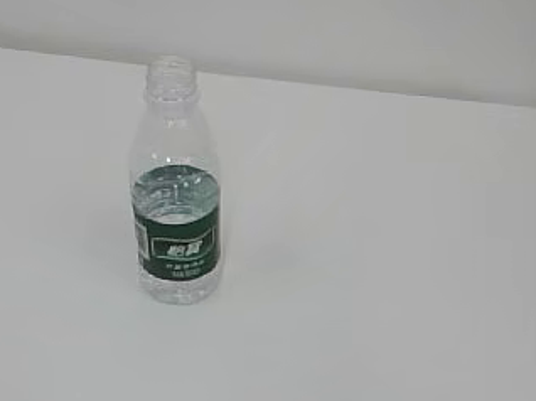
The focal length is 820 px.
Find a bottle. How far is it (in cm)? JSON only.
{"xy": [174, 162], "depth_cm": 50.7}
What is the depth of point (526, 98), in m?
0.775
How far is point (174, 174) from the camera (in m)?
0.511
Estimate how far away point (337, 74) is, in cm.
79.0
